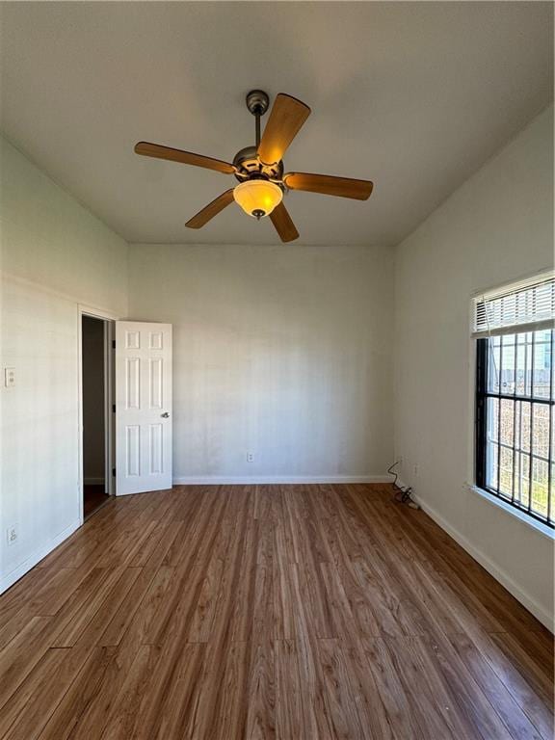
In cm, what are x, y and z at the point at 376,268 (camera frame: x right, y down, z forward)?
(128, -132, 409)

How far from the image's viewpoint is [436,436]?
3.12m

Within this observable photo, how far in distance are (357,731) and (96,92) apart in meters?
3.37

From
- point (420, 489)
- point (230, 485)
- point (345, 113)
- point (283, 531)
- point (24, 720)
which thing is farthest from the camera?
point (230, 485)

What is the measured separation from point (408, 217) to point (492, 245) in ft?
3.88

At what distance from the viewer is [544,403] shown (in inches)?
76.7

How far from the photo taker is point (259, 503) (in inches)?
137

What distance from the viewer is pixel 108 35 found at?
1.46 meters

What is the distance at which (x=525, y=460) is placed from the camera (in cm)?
212

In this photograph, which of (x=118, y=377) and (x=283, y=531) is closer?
(x=283, y=531)

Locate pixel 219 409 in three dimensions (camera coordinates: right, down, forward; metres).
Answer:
(-0.76, 0.52, 4.07)

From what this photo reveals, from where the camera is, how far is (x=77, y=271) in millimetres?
2980

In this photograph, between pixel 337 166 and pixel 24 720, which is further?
pixel 337 166

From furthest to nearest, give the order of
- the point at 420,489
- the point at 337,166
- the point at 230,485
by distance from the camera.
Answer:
the point at 230,485 → the point at 420,489 → the point at 337,166

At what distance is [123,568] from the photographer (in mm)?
2373

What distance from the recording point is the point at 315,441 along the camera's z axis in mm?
4082

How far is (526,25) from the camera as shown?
55.2 inches

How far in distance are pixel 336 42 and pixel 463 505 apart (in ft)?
10.4

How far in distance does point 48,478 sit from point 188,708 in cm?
200

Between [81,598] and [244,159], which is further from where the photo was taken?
[81,598]

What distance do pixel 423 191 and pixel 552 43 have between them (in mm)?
1292

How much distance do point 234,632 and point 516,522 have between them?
189 centimetres

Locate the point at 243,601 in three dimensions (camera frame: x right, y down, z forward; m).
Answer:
(-0.22, 1.48, 2.01)
